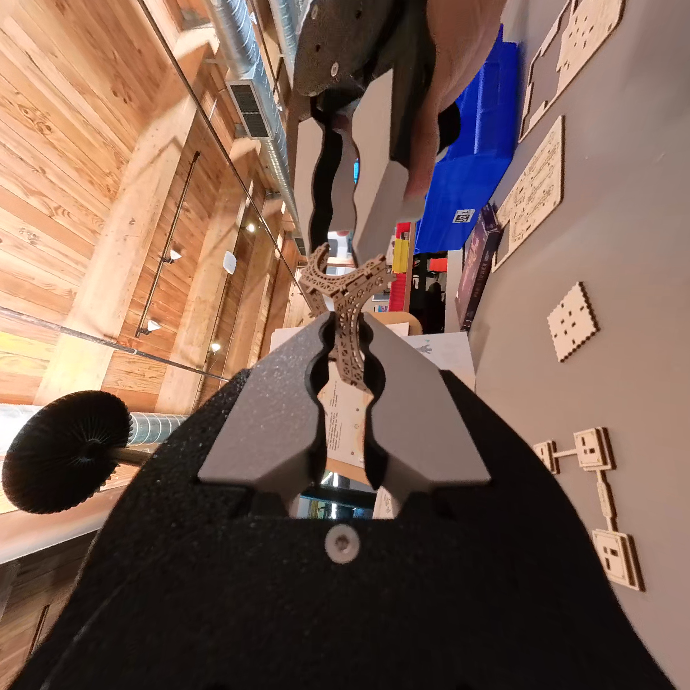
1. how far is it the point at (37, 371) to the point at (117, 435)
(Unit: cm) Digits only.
179
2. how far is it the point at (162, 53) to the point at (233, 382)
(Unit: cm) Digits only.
458
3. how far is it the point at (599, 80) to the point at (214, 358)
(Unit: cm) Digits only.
472
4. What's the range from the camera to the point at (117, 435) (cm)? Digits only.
113
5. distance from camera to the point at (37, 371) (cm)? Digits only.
219
